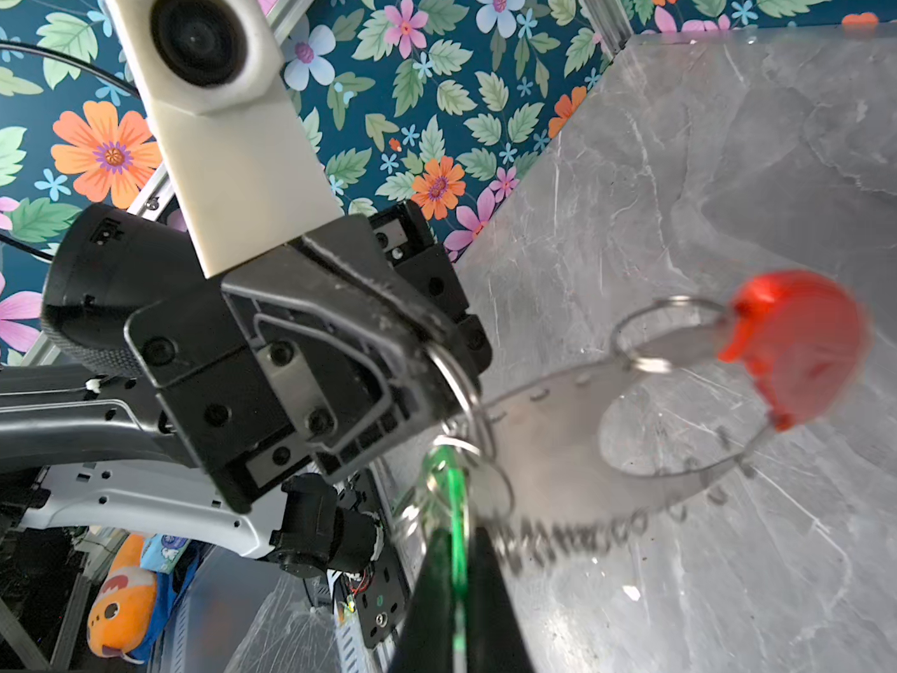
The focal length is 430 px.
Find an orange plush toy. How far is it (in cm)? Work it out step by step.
Pixel: (120, 616)
Edges: (101, 587), (153, 608)
Size in the image = √((153 - 101)² + (608 - 587)²) = 56 px
Actual size ≈ 10.1 cm
Depth = focal length · actual size / size in the image = 430 · 10.1 / 56 = 77.6 cm
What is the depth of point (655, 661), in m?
0.31
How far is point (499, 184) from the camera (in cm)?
78.4
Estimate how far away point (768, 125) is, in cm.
45.3
